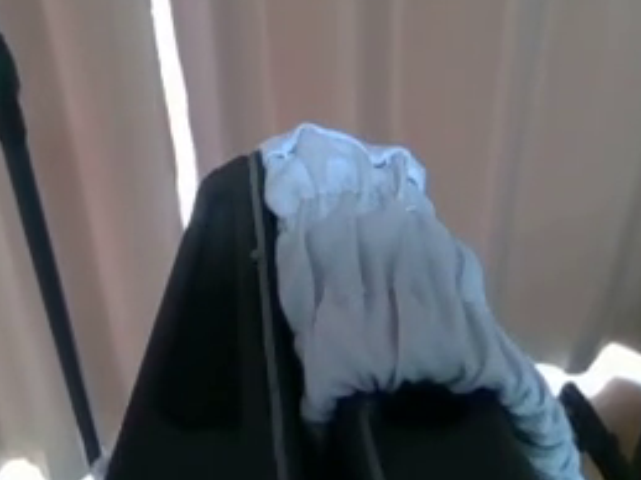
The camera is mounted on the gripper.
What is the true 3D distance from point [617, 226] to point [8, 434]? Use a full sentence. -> Point [8, 434] lies at a distance from point [617, 226] of about 95.8 cm.
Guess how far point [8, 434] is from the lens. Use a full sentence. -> In camera coordinates, point [8, 434] has a depth of 119.5 cm.
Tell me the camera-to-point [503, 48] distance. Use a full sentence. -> From the lens, point [503, 48] is about 95.8 cm away.
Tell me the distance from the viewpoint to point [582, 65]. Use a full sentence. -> Point [582, 65] sits 104.0 cm from the camera.
